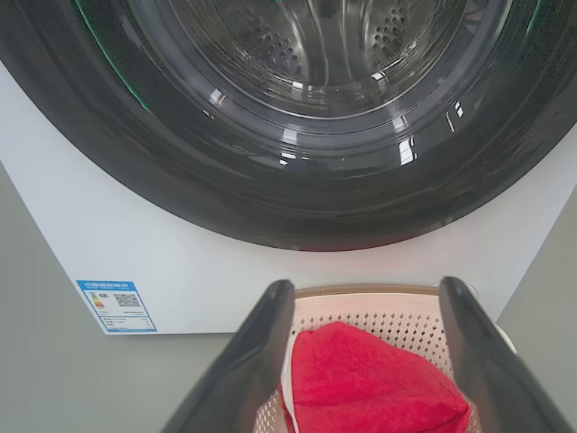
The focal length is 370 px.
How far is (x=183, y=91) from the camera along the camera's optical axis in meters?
0.37

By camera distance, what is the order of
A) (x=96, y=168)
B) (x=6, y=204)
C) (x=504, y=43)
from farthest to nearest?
(x=6, y=204) > (x=96, y=168) > (x=504, y=43)

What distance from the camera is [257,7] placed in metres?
0.36

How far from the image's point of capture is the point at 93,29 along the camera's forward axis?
1.051 ft

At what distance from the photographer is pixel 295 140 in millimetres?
395

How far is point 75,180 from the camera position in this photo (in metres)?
0.42

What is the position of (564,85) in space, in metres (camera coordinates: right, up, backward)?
(0.234, 0.116, -0.284)

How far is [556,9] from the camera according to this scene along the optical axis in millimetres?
263

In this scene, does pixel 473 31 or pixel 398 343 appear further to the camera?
pixel 398 343

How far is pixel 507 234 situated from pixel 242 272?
13.65 inches

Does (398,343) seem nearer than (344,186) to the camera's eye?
No

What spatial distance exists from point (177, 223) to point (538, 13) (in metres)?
0.40

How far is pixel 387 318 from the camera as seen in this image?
0.50 metres

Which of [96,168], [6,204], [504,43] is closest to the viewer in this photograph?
[504,43]

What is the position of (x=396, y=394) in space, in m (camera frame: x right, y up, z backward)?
(0.120, -0.202, -0.382)

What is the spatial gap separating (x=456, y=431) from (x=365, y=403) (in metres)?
0.11

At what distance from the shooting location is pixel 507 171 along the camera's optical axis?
1.082 feet

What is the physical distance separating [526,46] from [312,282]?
1.162ft

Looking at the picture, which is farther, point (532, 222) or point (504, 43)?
point (532, 222)

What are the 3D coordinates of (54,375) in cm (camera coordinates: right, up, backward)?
(-32.6, -22.7, -56.3)

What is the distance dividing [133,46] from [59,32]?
0.160ft

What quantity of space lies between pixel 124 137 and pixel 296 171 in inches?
5.90

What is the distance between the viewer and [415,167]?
14.03 inches
